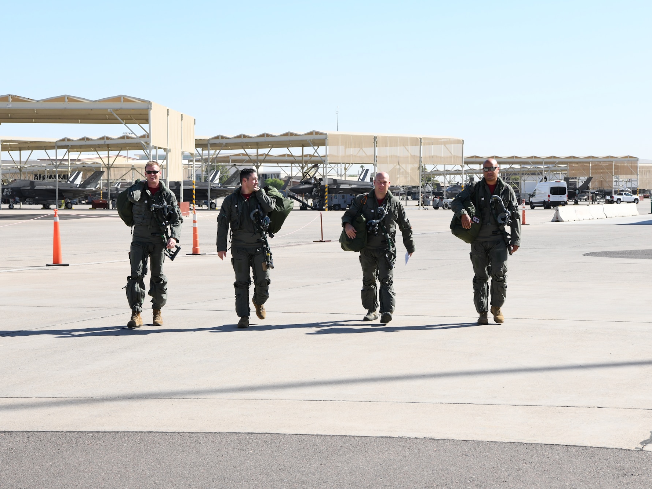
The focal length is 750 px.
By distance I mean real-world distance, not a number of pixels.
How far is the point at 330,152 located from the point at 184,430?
57.5 m

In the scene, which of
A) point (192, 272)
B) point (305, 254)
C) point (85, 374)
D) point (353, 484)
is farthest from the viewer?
point (305, 254)

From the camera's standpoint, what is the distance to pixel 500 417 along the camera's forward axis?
4.97m

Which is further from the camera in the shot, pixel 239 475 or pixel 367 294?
pixel 367 294

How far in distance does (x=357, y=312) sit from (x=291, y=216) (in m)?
38.4

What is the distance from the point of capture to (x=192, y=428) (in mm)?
4838

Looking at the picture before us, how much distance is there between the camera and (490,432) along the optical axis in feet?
15.3

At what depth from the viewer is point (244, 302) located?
28.0ft

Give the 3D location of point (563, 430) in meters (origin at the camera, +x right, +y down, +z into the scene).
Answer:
(1.48, 1.16, 4.68)

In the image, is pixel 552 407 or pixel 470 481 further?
pixel 552 407

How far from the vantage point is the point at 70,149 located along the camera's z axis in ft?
238

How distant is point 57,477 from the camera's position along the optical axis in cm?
400

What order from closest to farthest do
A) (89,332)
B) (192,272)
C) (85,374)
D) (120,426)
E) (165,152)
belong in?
(120,426) → (85,374) → (89,332) → (192,272) → (165,152)

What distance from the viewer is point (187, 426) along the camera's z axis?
4.87 m

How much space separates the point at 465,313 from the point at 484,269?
0.83 m

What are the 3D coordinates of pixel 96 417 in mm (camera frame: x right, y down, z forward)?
(-1559, 1173, 5104)

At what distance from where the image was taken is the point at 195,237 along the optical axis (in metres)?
18.8

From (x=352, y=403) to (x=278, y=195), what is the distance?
388 centimetres

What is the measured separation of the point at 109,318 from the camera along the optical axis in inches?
364

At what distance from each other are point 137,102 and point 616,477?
3753cm

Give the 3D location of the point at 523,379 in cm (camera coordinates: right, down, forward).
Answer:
(159, 108, 601)

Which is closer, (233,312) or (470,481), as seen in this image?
(470,481)

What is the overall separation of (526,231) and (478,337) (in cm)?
2295
